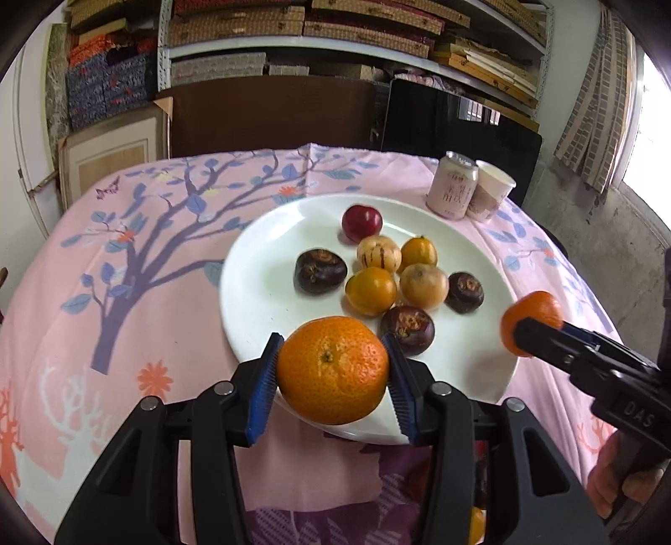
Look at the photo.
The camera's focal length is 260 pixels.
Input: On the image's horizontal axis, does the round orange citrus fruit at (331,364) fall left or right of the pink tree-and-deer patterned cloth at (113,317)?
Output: right
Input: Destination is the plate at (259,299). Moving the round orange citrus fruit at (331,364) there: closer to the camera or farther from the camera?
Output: farther
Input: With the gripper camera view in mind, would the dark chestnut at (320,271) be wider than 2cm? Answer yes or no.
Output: yes
